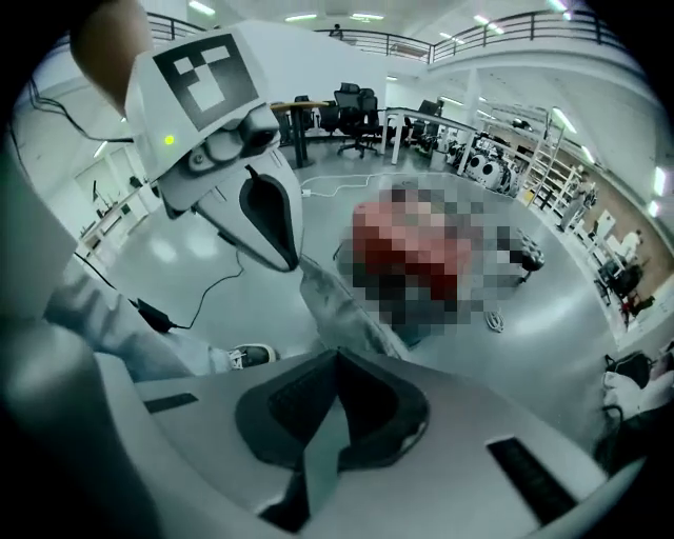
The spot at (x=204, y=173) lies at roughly 2.9 inches from the camera.
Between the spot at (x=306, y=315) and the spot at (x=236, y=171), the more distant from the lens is the spot at (x=306, y=315).
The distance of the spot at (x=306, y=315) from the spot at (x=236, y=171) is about 22.3 inches.
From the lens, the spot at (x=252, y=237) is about 4.1 inches away.
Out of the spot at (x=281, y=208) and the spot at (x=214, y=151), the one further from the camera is the spot at (x=281, y=208).
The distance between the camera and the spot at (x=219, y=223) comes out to 3.5 inches.
